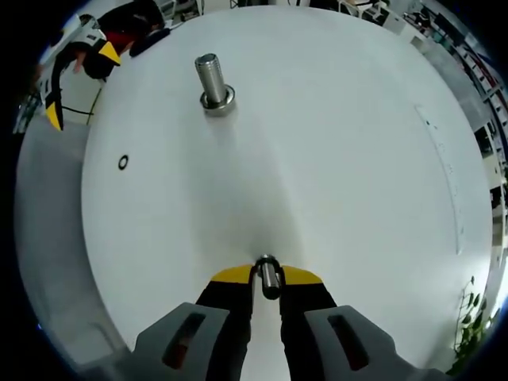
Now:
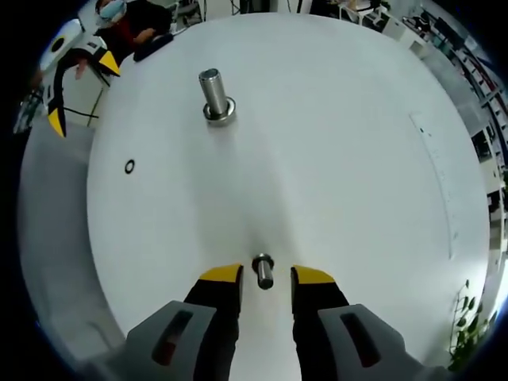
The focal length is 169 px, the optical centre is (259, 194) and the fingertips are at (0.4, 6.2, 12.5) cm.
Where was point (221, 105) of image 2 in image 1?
[220, 93]
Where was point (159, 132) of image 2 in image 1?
[154, 125]
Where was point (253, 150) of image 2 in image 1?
[254, 142]
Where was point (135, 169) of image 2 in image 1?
[128, 165]
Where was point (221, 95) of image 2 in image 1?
[220, 82]
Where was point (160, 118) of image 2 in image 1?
[155, 110]
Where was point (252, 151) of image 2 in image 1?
[253, 143]
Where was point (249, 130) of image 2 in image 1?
[249, 122]
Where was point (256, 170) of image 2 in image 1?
[258, 163]
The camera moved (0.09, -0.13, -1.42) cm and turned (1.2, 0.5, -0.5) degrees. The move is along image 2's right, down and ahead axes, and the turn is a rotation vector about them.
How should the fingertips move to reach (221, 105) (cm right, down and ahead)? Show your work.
Same point in image 1: (220, 93)
Lens distortion: too large to triangulate
Depth ≈ 14.7 cm
Right of the camera ≈ -3.7 cm
Down from the camera ≈ -8.8 cm
Offset = (right, down, depth) - fingertips = (-3.7, -8.8, 14.7) - (0.4, 6.2, 12.5) = (-4.1, -15.0, 2.2) cm
Between the fingers? no
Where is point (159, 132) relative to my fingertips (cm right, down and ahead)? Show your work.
Same point in image 1: (154, 125)
Lens distortion: too large to triangulate
Depth ≈ 17.4 cm
Right of the camera ≈ -12.6 cm
Down from the camera ≈ -7.7 cm
Offset = (right, down, depth) - fingertips = (-12.6, -7.7, 17.4) - (0.4, 6.2, 12.5) = (-13.0, -13.9, 4.9) cm
Between the fingers? no
